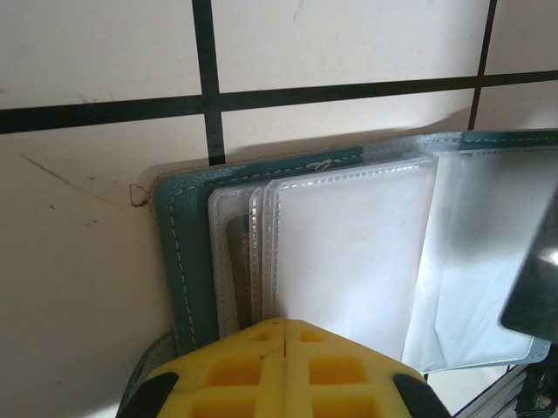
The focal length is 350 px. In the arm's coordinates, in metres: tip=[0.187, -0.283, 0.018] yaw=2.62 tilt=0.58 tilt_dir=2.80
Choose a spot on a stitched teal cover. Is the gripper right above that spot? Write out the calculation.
Stitched teal cover: at (183, 253)
Going straight down, the gripper lands at: (262, 315)
Offset right in the picture ≈ -0.022 m
Offset up in the picture ≈ 0.029 m
Picture right, in the arm's axes = (cos(yaw), sin(yaw)) = (cos(2.62), sin(2.62)) = (-0.867, 0.498)
Picture up, in the arm's axes = (-sin(yaw), cos(yaw)) = (-0.498, -0.867)
Move = offset right * picture right + offset up * picture up = -0.022 * (-0.867, 0.498) + 0.029 * (-0.498, -0.867) = (0.005, -0.036) m
New position = tip + move = (0.187, -0.283) + (0.005, -0.036) = (0.192, -0.319) m
Distance to move = sqrt(0.005^2 + (-0.036)^2) = 0.036 m
Lined up (within 0.02 m)? 0.036 >= 0.02, so no
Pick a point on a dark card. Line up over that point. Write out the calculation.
Dark card: at (533, 287)
Going straight down, the gripper lands at: (262, 315)
Offset right in the picture ≈ 0.114 m
Offset up in the picture ≈ -0.015 m (as if seen from straight overhead; perspective puts the point's pixel above the landing spot)
Picture right, in the arm's axes = (cos(yaw), sin(yaw)) = (cos(2.62), sin(2.62)) = (-0.867, 0.498)
Picture up, in the arm's axes = (-sin(yaw), cos(yaw)) = (-0.498, -0.867)
Move = offset right * picture right + offset up * picture up = 0.114 * (-0.867, 0.498) + (-0.015) * (-0.498, -0.867) = (-0.091, 0.070) m
New position = tip + move = (0.187, -0.283) + (-0.091, 0.070) = (0.096, -0.213) m
Distance to move = sqrt((-0.091)^2 + 0.070^2) = 0.115 m
Lined up to begin with (within 0.02 m)? 0.115 >= 0.02, so no
